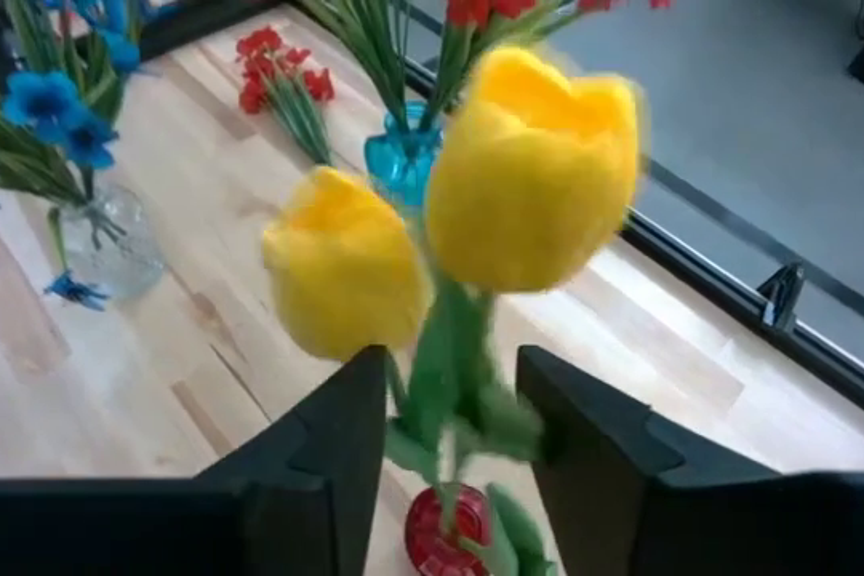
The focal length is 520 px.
Q: How far forward along the approach axis does the blue vase at <402, 151> sit relative to the gripper's fingertips?
A: Roughly 34.4 cm
Q: Give the two-axis move, ignoring depth, that centers the gripper on the blue flower at <42, 96>.
A: Left by 20.1 cm and up by 5.2 cm
Q: Alignment to the yellow tulip at <533, 181>, two components please: lateral and vertical.
A: Right by 0.6 cm and up by 4.3 cm
